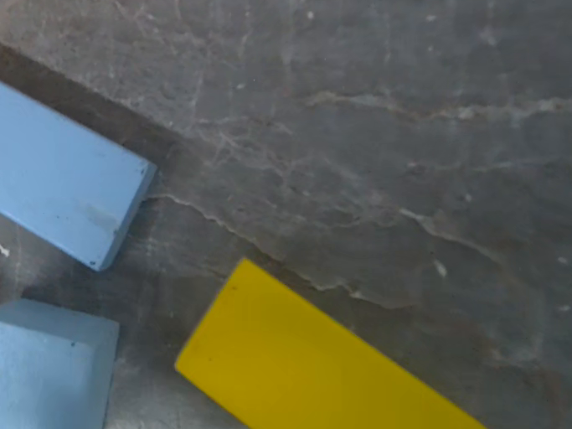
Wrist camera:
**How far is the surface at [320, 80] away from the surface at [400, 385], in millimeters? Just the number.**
69

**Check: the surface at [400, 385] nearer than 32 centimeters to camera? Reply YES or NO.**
YES

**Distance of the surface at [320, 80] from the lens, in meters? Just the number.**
0.152

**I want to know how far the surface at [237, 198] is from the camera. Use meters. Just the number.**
0.150

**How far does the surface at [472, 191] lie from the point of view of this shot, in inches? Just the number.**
6.1

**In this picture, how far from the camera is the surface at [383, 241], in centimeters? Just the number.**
15.3

